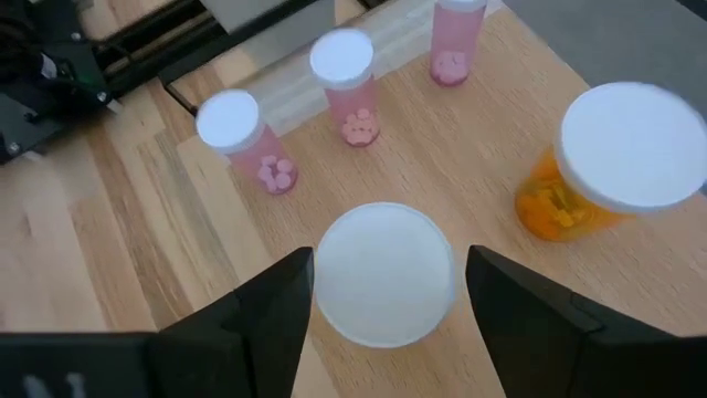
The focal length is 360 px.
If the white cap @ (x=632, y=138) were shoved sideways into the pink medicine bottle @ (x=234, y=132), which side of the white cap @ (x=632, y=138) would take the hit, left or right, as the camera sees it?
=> left
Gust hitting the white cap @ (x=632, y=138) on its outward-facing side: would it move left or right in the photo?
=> left
